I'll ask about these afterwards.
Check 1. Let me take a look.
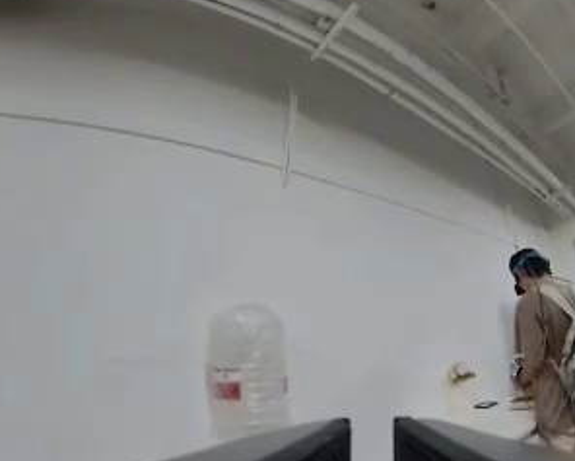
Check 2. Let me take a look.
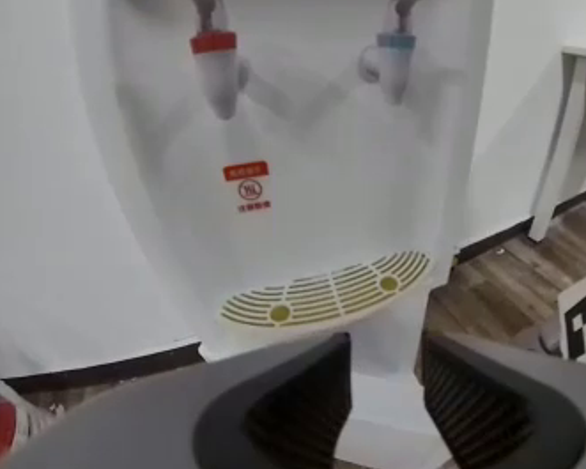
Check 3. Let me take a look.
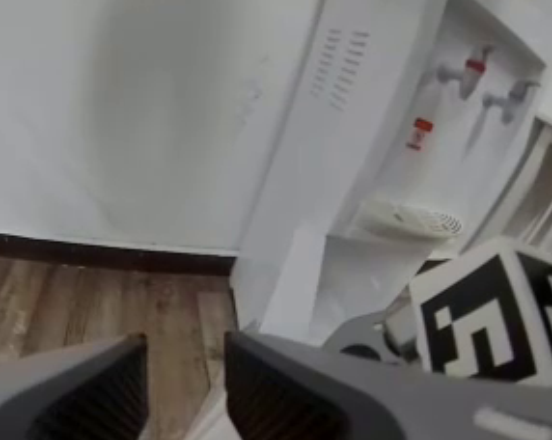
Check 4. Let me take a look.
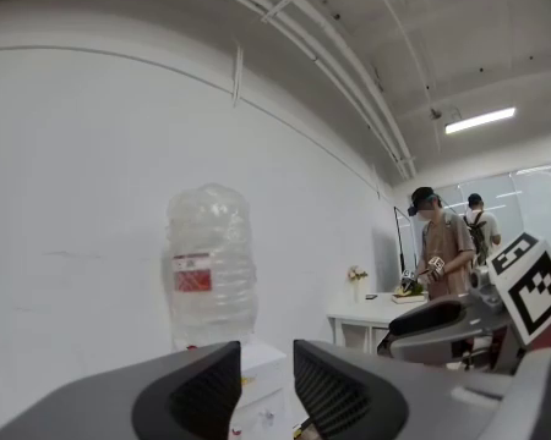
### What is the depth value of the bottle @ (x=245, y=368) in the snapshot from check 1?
88 cm

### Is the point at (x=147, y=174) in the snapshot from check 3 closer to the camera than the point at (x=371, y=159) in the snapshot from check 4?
Yes

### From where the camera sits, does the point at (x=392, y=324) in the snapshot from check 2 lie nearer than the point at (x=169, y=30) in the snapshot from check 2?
No

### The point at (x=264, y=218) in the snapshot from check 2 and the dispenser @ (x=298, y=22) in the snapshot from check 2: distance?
16 cm

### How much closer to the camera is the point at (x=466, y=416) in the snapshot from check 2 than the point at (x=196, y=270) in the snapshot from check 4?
36 cm

